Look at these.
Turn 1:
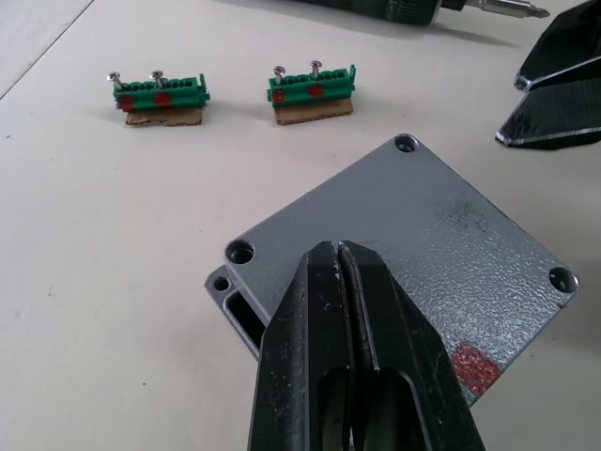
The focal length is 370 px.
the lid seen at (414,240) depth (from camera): 11 centimetres
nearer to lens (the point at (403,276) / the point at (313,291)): The point at (313,291)
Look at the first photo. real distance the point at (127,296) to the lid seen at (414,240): 12 centimetres
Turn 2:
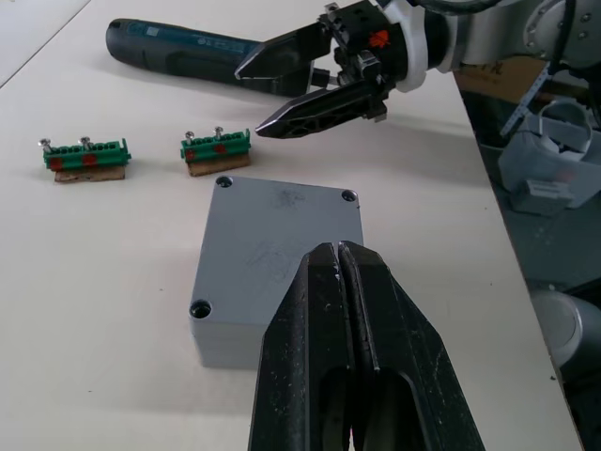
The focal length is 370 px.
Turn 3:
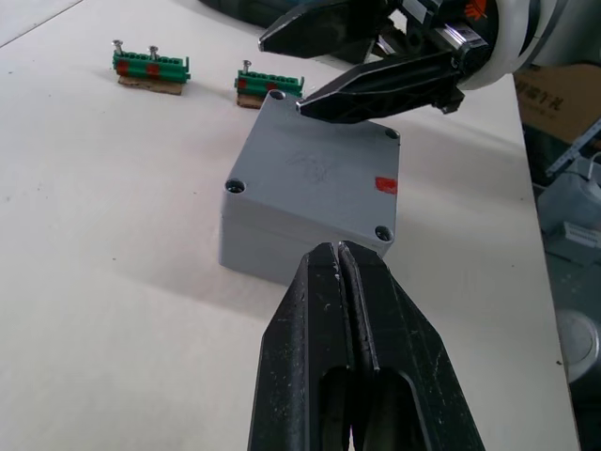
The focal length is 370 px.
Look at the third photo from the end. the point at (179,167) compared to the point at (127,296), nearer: The point at (127,296)
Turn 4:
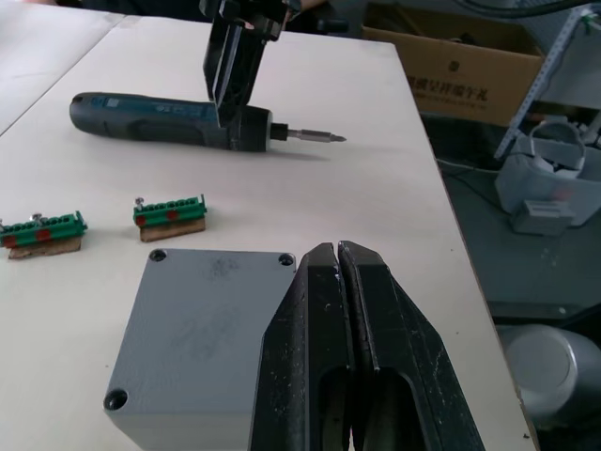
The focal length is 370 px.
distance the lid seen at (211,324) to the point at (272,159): 20 centimetres
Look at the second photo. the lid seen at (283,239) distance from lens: 15 centimetres
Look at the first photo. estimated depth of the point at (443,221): 12 centimetres
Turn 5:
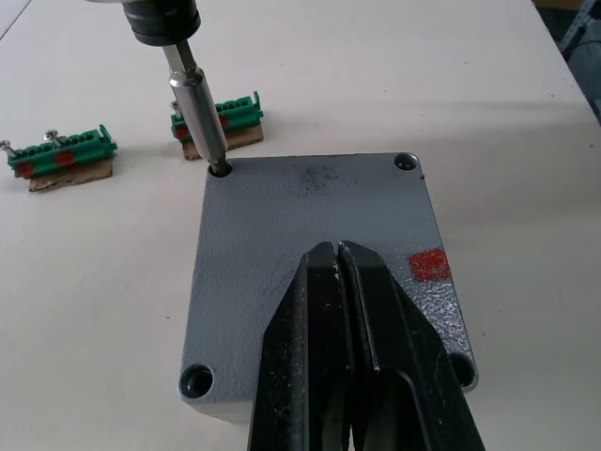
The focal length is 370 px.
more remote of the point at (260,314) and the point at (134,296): The point at (134,296)
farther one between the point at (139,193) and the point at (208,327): The point at (139,193)
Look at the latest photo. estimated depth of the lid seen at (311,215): 11 centimetres
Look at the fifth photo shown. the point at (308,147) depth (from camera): 20 centimetres
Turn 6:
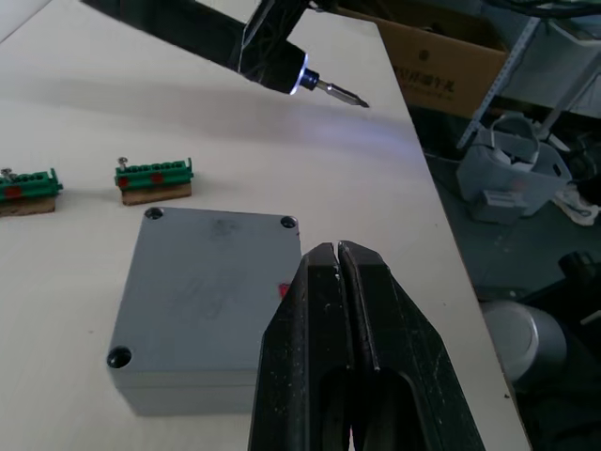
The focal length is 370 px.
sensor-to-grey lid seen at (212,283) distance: 14 centimetres
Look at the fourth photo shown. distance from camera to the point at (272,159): 33 centimetres
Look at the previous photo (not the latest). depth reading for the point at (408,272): 10 centimetres
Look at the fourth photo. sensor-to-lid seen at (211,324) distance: 15 centimetres
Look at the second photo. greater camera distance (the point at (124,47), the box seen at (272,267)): The point at (124,47)
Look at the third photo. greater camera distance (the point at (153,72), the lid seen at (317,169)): The point at (153,72)
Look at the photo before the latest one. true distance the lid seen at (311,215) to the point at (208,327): 4 centimetres
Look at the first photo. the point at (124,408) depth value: 14 centimetres
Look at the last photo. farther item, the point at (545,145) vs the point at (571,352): The point at (545,145)
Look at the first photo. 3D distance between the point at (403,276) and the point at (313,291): 4 centimetres
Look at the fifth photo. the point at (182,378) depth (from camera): 9 centimetres
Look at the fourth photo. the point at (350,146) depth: 34 centimetres
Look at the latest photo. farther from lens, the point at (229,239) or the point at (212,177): The point at (212,177)
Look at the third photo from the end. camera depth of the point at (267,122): 31 centimetres
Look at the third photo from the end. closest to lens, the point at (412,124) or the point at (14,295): The point at (14,295)
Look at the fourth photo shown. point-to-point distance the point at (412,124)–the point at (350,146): 8 centimetres
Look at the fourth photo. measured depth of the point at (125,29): 49 centimetres
